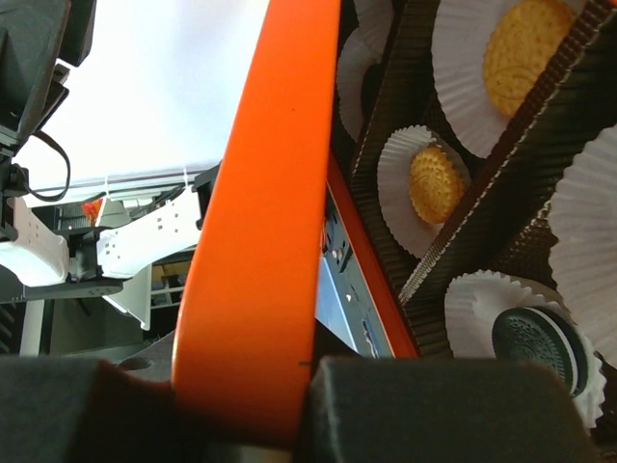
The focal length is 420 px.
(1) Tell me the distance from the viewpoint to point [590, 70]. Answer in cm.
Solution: 13.3cm.
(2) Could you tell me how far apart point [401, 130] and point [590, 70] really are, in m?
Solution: Around 0.142m, point to point.
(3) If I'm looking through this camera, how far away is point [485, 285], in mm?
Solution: Maybe 221mm.
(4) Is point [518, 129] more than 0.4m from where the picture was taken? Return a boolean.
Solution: False
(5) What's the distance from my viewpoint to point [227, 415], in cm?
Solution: Depth: 7.2cm.
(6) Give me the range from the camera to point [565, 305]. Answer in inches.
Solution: Roughly 6.7in.
